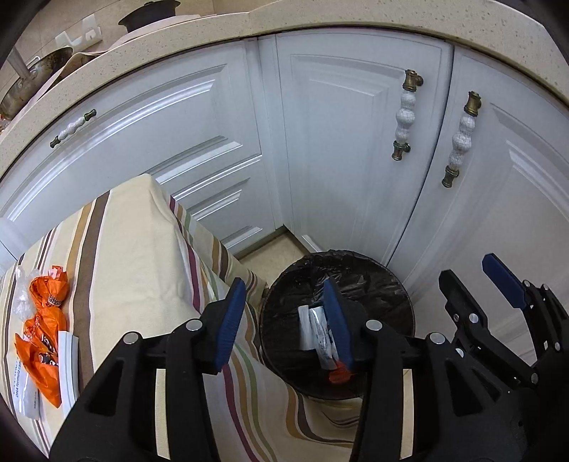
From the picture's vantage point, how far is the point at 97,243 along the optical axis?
175 mm

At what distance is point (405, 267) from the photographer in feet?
1.186

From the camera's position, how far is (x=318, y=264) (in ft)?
1.355

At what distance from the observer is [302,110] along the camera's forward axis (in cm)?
38.4

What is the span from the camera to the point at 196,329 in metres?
0.073

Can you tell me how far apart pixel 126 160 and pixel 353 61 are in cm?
44.7

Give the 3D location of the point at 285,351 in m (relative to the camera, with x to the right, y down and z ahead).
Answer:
(-0.001, 0.215, 0.344)

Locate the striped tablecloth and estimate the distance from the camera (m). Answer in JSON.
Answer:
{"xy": [135, 263], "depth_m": 0.155}

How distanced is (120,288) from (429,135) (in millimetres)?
353

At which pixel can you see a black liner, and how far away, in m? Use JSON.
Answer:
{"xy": [370, 280], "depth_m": 0.395}

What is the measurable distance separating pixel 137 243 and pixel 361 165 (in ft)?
1.088

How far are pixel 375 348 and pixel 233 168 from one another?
21.16 inches

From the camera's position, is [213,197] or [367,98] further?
[213,197]

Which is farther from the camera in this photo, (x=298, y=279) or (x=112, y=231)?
(x=298, y=279)

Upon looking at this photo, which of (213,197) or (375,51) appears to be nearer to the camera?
(375,51)

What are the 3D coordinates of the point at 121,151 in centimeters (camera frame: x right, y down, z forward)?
(-33.1, -15.8, 33.0)

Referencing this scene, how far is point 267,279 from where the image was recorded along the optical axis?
762 millimetres

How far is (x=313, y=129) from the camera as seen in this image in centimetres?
39.1

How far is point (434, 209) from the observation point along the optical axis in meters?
0.254
